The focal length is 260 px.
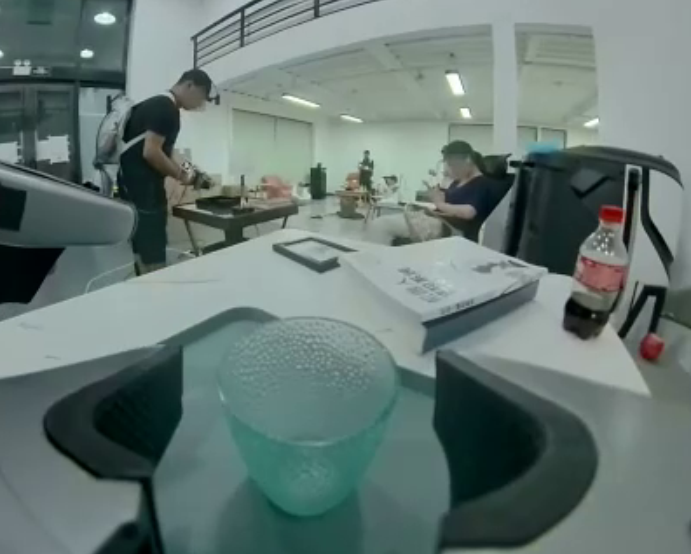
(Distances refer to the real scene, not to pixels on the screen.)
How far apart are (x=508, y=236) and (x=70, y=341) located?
2.264 meters

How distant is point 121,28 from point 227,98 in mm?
2790

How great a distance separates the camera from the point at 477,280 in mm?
333

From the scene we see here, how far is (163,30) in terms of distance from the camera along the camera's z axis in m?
2.879

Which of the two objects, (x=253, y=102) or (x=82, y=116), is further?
(x=253, y=102)

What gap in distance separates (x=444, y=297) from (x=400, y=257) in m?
0.125

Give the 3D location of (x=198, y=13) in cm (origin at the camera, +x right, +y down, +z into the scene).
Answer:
(-292.5, -547.3, 322.9)

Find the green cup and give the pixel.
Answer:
(307, 406)

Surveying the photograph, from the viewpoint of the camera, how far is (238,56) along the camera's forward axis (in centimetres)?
313.0

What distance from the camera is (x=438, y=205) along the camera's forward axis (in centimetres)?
157.2

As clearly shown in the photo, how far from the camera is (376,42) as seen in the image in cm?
228.6

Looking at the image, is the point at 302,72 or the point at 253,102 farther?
the point at 253,102

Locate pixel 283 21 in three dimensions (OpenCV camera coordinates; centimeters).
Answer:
(-77.2, -370.1, 267.0)

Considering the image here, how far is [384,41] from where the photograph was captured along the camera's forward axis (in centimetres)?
224.2

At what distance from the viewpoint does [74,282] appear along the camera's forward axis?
5.211ft

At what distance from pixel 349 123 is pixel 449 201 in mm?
5493

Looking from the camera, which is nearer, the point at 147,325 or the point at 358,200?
the point at 147,325

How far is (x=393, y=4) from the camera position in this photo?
193.8 cm
